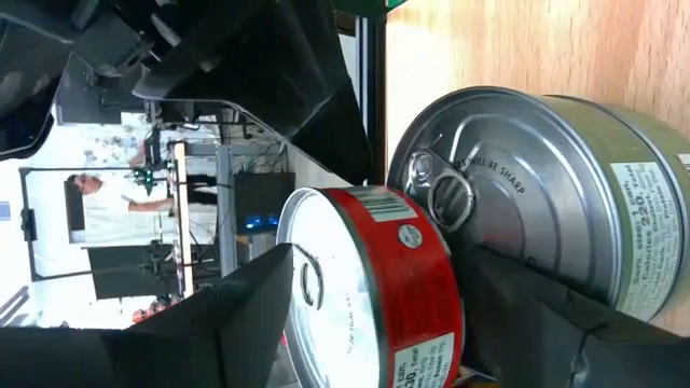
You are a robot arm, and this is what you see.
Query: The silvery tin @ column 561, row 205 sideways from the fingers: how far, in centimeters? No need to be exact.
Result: 4 cm right, more or less.
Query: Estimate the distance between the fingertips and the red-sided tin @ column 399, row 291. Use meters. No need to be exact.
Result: Something like 0.02 m.
